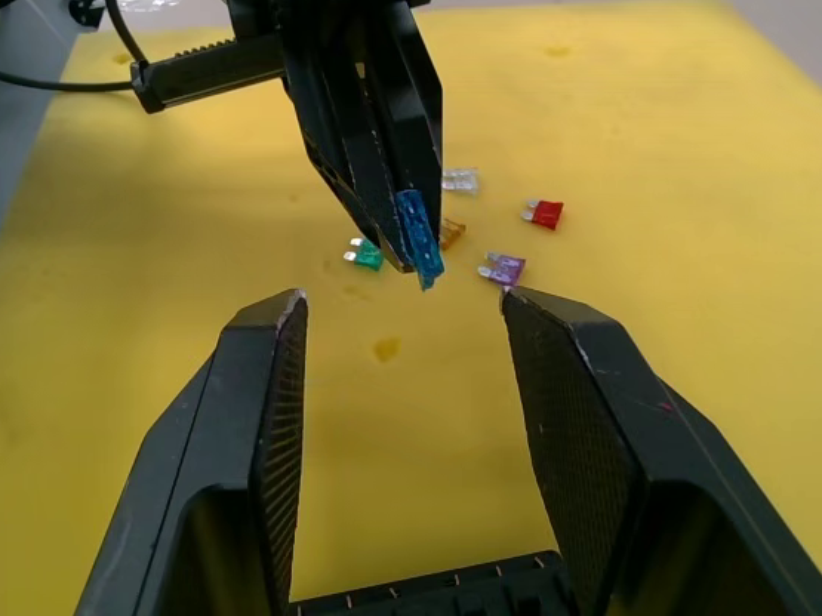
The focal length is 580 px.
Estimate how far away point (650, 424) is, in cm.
6.2
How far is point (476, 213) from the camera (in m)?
0.303
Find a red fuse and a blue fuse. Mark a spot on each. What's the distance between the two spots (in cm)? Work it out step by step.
Red fuse: at (547, 212), depth ≈ 29.7 cm
Blue fuse: at (424, 249), depth ≈ 12.3 cm
Offset in the image plane ≈ 8.6 cm
Depth offset = 29.7 − 12.3 = 17.4 cm
Total distance = √(offset in the image plane² + depth offset²) = √(8.6² + 17.4²) = 19.4 cm
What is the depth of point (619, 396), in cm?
6.5
